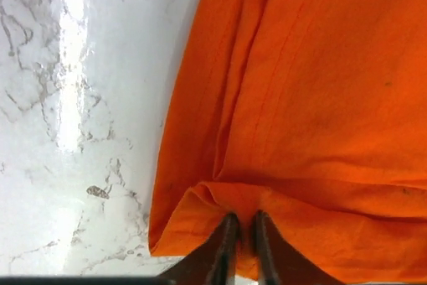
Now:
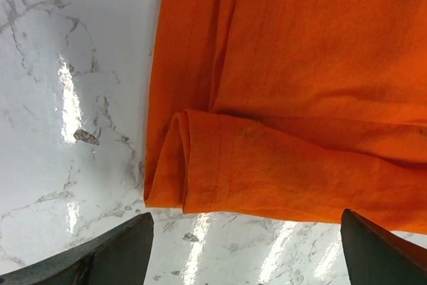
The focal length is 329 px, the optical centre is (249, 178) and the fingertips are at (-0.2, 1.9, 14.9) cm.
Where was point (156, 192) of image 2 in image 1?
[165, 244]
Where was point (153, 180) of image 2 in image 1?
[162, 233]
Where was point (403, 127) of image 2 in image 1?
[387, 187]
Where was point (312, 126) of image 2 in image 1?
[304, 187]
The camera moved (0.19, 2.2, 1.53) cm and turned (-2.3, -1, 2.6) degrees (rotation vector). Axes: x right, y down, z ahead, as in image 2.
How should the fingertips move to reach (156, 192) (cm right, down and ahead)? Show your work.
In image 1: (165, 244)
Lens distortion: small
With the camera's turn undone = (165, 244) rotated by (2.3, 1, -2.6) degrees = (174, 234)
Parallax in y = 234 - 192 = 42 px
Pixels from centre = 234 - 178 = 56 px
Depth = (focal length × move down - pixels from centre × move ahead) / parallax = (329 × 2.2 - 56 × 1.53) / 42 = (723.8 - 85.68) / 42 = 638.12 / 42 = 15.2 cm
Right of the camera = (x - centre x) × depth / focal length = (156 - 249) × 15.2 / 329 = -4.3 cm
Down from the camera = (y - centre y) × depth / focal length = (192 - 178) × 15.2 / 329 = 0.6 cm
Offset = (right, down, depth) - fingertips = (-4.3, 0.6, 15.2) - (-0.2, 1.9, 14.9) = (-4.1, -1.3, 0.3) cm
Between the fingers? maybe
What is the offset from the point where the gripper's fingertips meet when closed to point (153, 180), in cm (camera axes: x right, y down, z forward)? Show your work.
In image 1: (162, 233)
Lens distortion: small
With the camera's turn undone = (162, 233) rotated by (2.3, 1, -2.6) degrees = (171, 223)
Parallax in y = 223 - 180 = 43 px
Pixels from centre = 223 - 178 = 45 px
Depth = (focal length × move down - pixels from centre × move ahead) / parallax = (329 × 2.2 - 45 × 1.53) / 43 = (723.8 - 68.85) / 43 = 654.95 / 43 = 15.2 cm
Right of the camera = (x - centre x) × depth / focal length = (153 - 249) × 15.2 / 329 = -4.4 cm
Down from the camera = (y - centre y) × depth / focal length = (180 - 178) × 15.2 / 329 = 0.1 cm
Offset = (right, down, depth) - fingertips = (-4.4, 0.1, 15.2) - (-0.2, 1.9, 14.9) = (-4.2, -1.8, 0.3) cm
Between the fingers? no
